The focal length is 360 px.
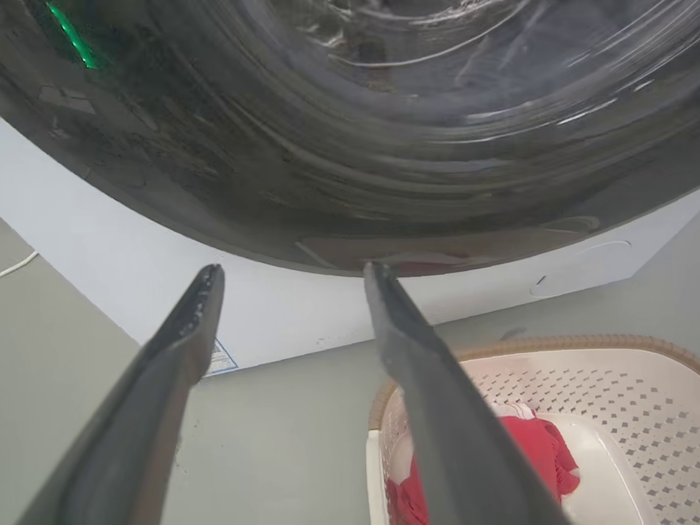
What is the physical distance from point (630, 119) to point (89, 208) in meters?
0.351

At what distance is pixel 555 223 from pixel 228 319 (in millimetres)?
301

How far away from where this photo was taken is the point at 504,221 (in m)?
0.279

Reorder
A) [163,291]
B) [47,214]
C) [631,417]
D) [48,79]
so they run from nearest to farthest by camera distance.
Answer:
[48,79]
[47,214]
[163,291]
[631,417]

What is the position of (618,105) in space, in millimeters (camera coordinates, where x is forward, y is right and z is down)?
(235, 167, -98)

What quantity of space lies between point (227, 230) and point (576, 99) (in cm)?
23.5

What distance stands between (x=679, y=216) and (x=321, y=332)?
40.6 centimetres

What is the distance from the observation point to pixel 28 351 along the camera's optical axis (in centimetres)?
53.9

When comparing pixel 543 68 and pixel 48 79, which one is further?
pixel 543 68

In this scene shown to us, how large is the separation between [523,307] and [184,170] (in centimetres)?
49.5

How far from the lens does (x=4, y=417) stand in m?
0.475

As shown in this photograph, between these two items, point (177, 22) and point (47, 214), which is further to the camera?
point (47, 214)

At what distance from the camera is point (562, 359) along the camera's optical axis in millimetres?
359

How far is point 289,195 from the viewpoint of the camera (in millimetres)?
214

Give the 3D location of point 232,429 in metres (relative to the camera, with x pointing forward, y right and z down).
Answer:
(0.460, -0.155, 0.220)

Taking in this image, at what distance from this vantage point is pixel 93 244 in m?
0.240

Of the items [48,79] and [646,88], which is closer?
[48,79]

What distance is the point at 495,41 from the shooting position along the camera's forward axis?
0.220 meters

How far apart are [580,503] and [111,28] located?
55.1 centimetres

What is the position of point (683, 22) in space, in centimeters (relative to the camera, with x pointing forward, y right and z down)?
(21.3, 19.3, -13.8)

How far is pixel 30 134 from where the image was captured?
0.140m

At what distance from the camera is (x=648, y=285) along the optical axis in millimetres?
542

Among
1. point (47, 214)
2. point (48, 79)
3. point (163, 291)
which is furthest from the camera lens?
point (163, 291)
